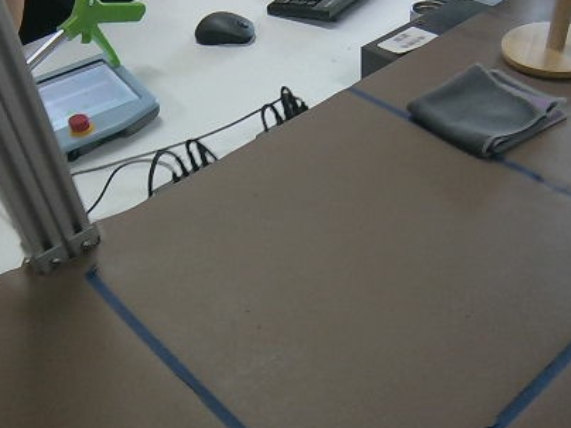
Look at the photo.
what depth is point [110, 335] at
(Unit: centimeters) 53.9
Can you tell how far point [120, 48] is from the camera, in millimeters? 1068
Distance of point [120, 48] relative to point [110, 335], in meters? 0.655
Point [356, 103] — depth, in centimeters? 74.9
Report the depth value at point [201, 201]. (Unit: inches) 25.6
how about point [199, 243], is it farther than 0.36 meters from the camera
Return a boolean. true
